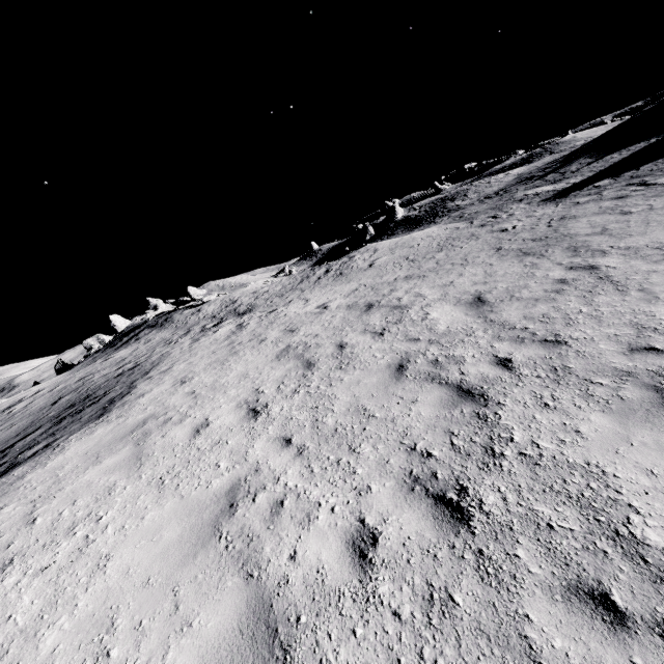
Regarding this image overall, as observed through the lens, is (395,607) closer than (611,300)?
Yes

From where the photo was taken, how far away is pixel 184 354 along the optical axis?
14086 millimetres

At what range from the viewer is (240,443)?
5805 mm

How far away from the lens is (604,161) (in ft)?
78.0

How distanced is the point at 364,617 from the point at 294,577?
821 millimetres

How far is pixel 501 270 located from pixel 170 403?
1079 centimetres

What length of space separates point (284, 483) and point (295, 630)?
1.82 meters

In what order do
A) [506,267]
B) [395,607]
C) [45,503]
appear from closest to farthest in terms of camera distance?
[395,607] < [45,503] < [506,267]

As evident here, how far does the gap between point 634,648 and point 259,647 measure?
9.40 ft

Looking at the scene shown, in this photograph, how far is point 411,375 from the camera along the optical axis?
258 inches

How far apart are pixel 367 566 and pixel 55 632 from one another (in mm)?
3345

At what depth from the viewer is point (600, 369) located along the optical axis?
16.6 ft

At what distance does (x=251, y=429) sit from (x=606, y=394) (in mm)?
5588

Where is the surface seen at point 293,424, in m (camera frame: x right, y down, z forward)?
(-0.71, 1.69, 6.03)

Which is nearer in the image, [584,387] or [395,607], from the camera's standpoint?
[395,607]

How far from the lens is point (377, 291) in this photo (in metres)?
14.9

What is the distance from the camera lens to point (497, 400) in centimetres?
510

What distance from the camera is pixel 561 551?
3002mm

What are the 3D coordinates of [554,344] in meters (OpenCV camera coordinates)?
(4.07, 0.24, 6.08)

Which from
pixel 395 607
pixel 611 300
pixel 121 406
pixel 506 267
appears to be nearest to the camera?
pixel 395 607

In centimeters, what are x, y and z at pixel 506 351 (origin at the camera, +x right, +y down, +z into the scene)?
(339, 37, 644)

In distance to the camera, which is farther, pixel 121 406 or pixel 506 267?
pixel 506 267

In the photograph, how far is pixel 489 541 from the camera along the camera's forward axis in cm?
327
